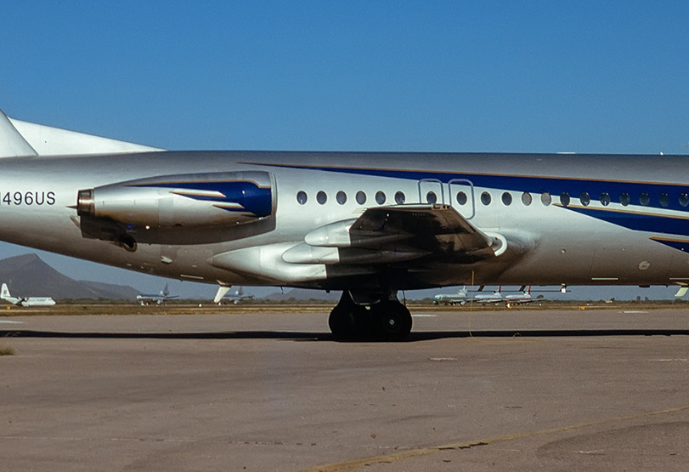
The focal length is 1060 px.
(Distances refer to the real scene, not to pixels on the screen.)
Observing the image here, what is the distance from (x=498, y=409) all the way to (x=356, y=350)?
30.1 ft

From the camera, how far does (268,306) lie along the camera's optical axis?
7809 centimetres

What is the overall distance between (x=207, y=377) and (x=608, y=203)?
45.6 feet

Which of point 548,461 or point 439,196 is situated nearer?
point 548,461

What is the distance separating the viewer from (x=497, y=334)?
27.4 m

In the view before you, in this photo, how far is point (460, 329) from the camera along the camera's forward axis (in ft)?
98.6

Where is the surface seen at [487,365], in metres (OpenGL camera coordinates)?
(2.23, -2.02, -16.78)

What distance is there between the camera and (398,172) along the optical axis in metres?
24.5

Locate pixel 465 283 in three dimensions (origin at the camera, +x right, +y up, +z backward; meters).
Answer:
(2.83, -1.11, -25.14)

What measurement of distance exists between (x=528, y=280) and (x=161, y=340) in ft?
29.2

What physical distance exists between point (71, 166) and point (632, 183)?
43.1ft

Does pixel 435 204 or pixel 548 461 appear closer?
pixel 548 461

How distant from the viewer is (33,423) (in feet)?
31.7

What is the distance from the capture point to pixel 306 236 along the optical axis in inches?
932

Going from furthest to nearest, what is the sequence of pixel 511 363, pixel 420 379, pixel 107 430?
pixel 511 363, pixel 420 379, pixel 107 430

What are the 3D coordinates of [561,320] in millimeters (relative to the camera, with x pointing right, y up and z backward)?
(7939, -3074, -39421)

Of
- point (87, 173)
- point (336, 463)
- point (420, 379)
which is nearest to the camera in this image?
point (336, 463)

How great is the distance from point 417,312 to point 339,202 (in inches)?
1152

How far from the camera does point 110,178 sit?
75.0 feet

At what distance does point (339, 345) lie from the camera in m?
22.1

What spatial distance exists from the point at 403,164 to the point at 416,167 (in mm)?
324

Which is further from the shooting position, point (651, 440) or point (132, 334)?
point (132, 334)

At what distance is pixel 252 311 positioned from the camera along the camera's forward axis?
57170 mm
